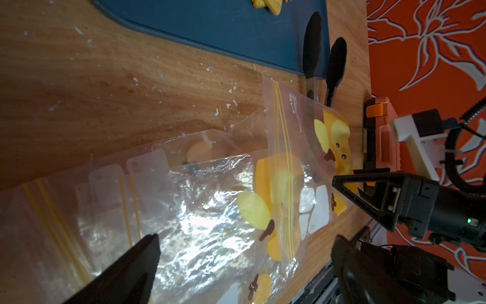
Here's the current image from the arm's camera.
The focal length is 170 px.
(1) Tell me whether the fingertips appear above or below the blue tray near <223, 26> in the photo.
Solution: below
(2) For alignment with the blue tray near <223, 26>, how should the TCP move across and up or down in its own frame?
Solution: left by 2.5 cm / up by 11.4 cm
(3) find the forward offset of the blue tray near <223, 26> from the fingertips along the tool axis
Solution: around 16.3 cm
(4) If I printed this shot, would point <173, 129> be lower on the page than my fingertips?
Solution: no
